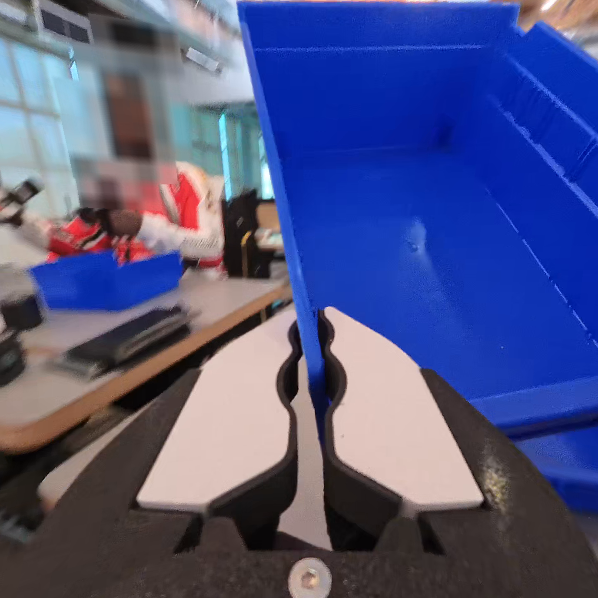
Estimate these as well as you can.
> How far does point 561,241 lie from the point of view of this shot?
24.3 cm
> At what distance from the camera does point 412,509 appear?
5.7 cm
> What's the range from the camera to point 503,26?
28.7 cm
